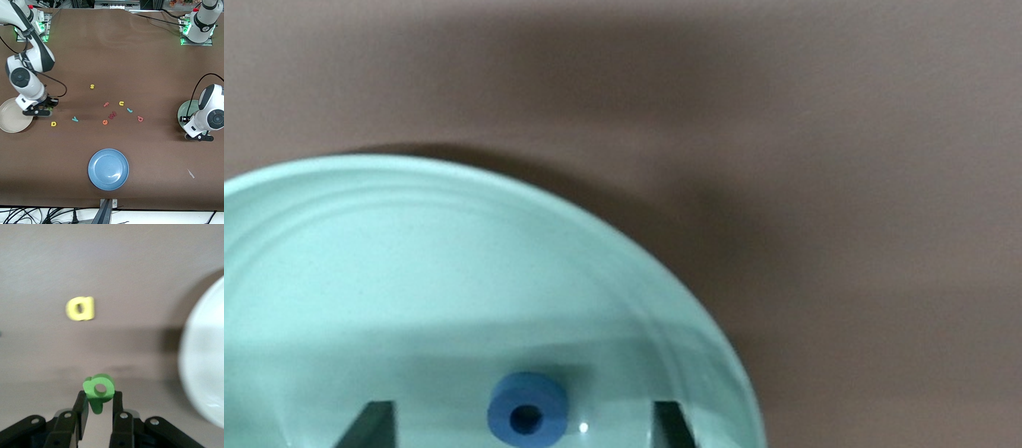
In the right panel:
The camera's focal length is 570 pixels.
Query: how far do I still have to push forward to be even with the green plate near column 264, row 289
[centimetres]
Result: 0.8 cm
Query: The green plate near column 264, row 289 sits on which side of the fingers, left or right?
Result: Left
